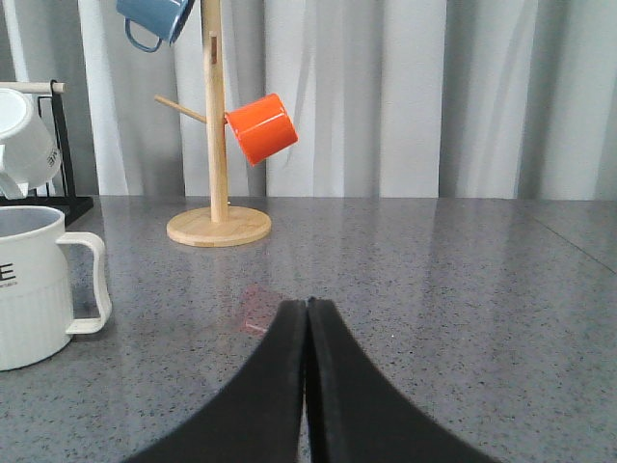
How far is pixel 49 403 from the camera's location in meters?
0.297

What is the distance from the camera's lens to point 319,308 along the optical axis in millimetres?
108

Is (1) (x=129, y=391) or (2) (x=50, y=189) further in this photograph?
(2) (x=50, y=189)

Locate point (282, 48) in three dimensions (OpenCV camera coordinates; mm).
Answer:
(-32, -248, 689)

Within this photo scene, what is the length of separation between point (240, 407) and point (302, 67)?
2.201 feet

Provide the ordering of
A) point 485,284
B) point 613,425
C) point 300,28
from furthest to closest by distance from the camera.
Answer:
point 300,28, point 485,284, point 613,425

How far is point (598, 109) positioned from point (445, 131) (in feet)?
0.723

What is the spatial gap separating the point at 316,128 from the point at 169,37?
269 mm

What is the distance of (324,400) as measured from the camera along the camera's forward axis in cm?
7.2

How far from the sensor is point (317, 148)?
73.3 centimetres

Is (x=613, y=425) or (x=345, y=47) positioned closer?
(x=613, y=425)

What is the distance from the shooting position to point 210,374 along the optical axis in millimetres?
325

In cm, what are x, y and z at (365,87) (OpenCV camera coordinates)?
(9.2, -20.2, 72.5)

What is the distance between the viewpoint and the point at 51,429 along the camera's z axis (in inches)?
10.84

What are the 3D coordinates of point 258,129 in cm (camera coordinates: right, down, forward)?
(-5.5, -10.7, 56.3)

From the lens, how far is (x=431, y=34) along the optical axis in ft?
2.207

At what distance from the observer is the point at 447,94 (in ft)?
2.373

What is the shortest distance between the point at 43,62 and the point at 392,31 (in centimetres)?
51.8

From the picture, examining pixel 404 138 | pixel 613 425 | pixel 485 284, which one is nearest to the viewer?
pixel 613 425

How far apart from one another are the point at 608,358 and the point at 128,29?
0.553 m

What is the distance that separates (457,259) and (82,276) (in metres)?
0.393

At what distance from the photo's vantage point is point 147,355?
347mm

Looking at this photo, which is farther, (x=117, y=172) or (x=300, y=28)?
(x=117, y=172)
